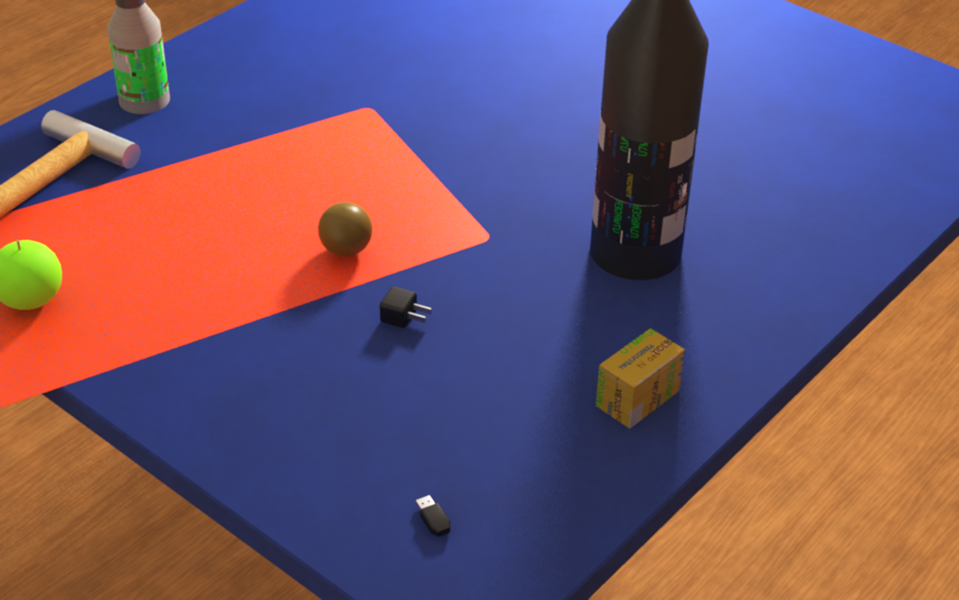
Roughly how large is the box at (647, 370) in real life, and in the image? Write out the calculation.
Actual span ≈ 8.6 cm
Endpoints: (599, 408), (680, 346)
Span in the image = sqrt((680 - 599)^2 + (408 - 346)^2) = 102 px
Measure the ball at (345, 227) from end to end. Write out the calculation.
Actual span ≈ 5.0 cm
Endpoints: (345, 202), (345, 256)
Span in the image = 256 - 202 = 54 px
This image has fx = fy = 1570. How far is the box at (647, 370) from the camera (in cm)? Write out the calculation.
Distance from the camera = focal length * actual span / span in the image = 1570 * 8.6 / 102 = 132.4 cm
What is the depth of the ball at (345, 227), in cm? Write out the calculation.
Distance from the camera = focal length * actual span / span in the image = 1570 * 5.0 / 54 = 145.4 cm
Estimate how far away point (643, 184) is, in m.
1.398
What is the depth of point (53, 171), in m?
1.557
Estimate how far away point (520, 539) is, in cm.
122.4
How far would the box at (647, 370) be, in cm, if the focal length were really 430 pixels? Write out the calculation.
Distance from the camera = focal length * actual span / span in the image = 430 * 8.6 / 102 = 36.3 cm
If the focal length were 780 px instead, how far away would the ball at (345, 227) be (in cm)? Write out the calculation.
Distance from the camera = focal length * actual span / span in the image = 780 * 5.0 / 54 = 72.2 cm
